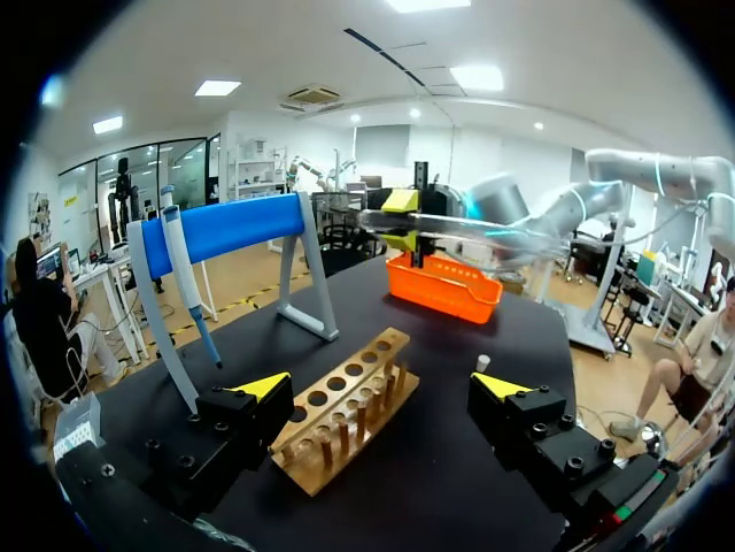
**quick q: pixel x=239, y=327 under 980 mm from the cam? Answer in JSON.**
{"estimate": true}

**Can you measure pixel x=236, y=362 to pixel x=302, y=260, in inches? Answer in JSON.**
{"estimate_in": 109.0}

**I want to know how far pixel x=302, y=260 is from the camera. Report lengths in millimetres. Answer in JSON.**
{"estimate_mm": 2992}

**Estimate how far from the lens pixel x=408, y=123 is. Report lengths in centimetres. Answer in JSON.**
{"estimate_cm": 474.4}

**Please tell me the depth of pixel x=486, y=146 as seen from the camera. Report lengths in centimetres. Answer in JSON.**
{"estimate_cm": 413.2}

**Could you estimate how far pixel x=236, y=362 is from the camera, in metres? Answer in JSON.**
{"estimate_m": 0.366}

